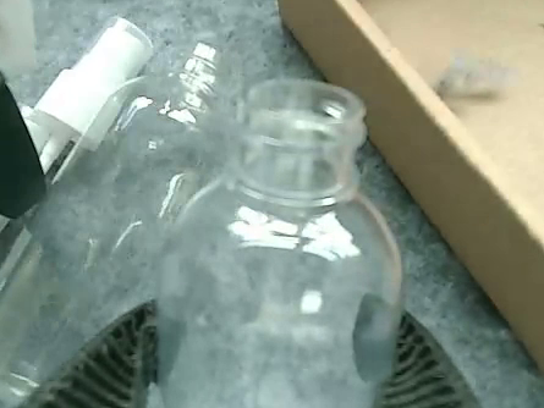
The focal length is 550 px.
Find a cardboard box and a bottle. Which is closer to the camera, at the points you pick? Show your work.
Cardboard box: pixel (523, 241), depth ≈ 13.2 cm
Bottle: pixel (78, 268), depth ≈ 17.2 cm
Compare the depths: 13.2 < 17.2
Closer: cardboard box
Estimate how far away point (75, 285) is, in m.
0.170
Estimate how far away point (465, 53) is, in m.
0.196
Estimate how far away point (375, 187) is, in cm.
17.9
